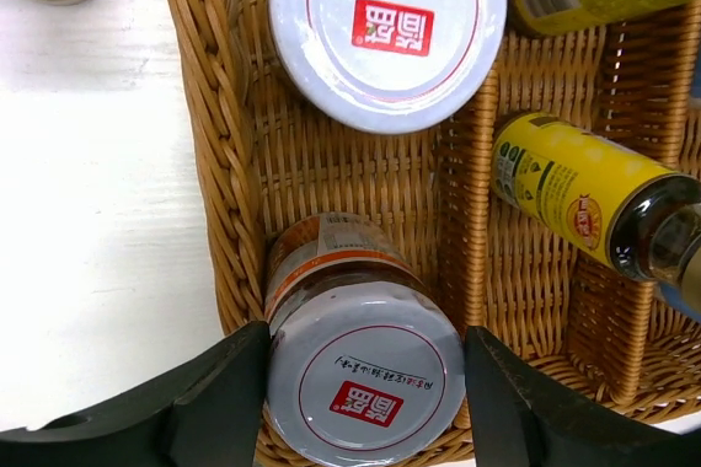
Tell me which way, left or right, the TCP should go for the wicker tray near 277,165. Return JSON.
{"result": "left"}
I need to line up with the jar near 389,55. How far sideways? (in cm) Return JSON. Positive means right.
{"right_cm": 0.6}
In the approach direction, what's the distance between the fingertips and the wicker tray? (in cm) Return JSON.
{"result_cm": 9.7}
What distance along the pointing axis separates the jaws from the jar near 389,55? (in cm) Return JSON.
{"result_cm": 3.9}
